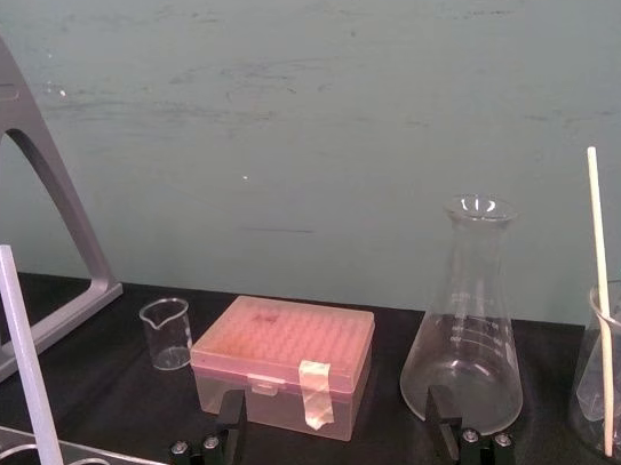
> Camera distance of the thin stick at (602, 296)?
~27.8 centimetres.
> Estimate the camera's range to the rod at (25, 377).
~17.2 centimetres.
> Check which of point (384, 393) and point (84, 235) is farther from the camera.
Point (84, 235).
